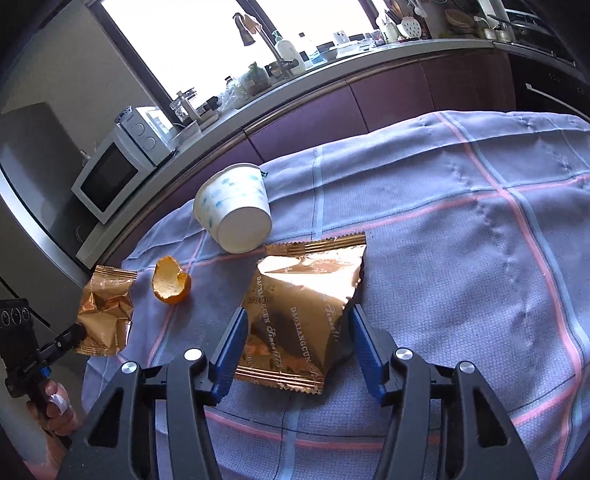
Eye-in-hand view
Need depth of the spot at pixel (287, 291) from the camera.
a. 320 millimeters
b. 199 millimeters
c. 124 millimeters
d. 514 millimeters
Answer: c
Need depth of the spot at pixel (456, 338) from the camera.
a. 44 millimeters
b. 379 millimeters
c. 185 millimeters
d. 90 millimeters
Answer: d
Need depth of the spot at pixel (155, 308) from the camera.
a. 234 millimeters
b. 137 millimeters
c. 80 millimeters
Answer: a
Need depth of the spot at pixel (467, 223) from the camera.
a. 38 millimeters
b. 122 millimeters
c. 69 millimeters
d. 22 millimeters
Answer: b
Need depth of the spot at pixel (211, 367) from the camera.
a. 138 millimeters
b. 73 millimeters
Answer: b
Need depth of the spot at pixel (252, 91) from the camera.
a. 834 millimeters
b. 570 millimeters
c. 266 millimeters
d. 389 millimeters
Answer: a
